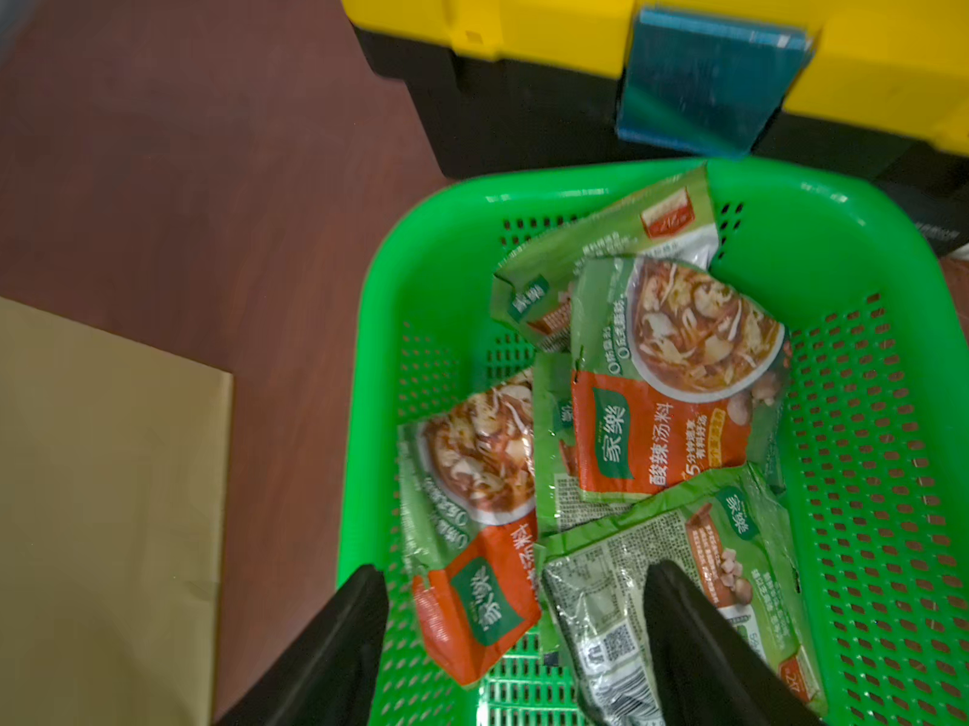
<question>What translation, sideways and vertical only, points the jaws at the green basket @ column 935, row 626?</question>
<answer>The offset is 0.174 m right and 0.084 m down.</answer>
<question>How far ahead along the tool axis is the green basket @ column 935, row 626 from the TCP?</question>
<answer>About 0.046 m, forward only.</answer>
